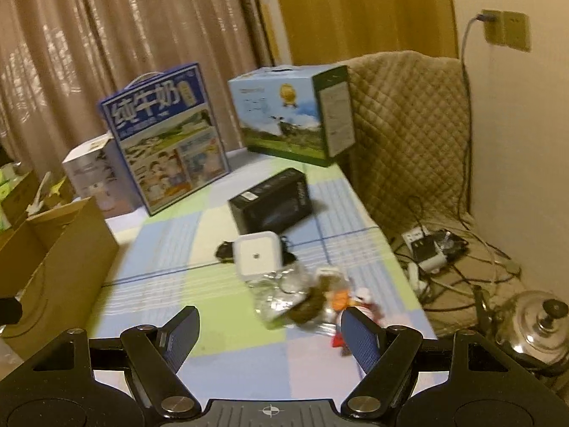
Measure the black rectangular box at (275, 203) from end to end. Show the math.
True span ≈ 13.2 cm
Edges: (237, 225), (307, 187)
Span in the image = √((307 − 237)² + (225 − 187)²) = 80 px
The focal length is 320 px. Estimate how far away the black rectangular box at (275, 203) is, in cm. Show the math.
Depth = focal length × true span / span in the image = 320 × 13.2 / 80 = 52.8 cm
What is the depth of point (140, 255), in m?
0.571
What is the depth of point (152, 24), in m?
1.278
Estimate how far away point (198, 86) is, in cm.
61.8
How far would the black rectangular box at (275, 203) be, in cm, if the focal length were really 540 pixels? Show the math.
Depth = focal length × true span / span in the image = 540 × 13.2 / 80 = 89.1 cm
